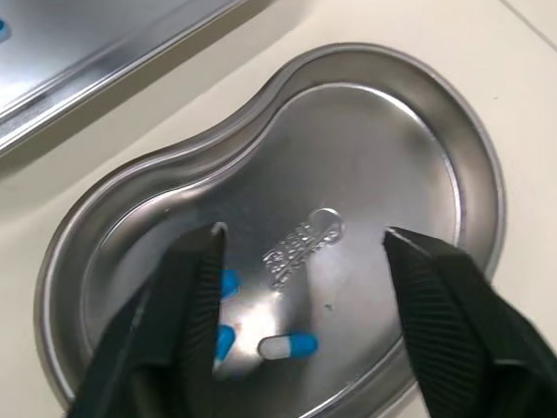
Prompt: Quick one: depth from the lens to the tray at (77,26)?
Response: I'd estimate 16.2cm.

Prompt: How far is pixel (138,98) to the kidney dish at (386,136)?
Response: Around 10.8cm, point to point.

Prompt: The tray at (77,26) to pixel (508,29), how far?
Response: Around 22.3cm, point to point.

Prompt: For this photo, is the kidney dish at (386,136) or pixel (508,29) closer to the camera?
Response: That would be the kidney dish at (386,136).

